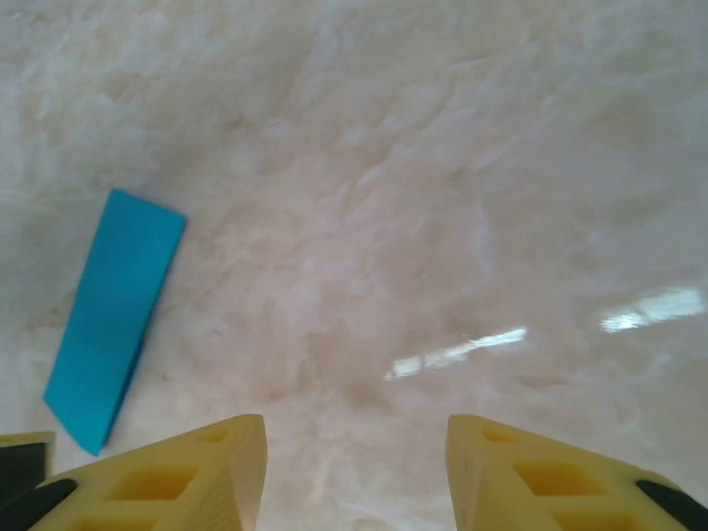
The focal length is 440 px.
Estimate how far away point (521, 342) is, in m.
0.219
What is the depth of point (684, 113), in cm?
20.4
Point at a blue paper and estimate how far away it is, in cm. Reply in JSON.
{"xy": [136, 238], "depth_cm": 33.3}
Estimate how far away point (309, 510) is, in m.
0.252
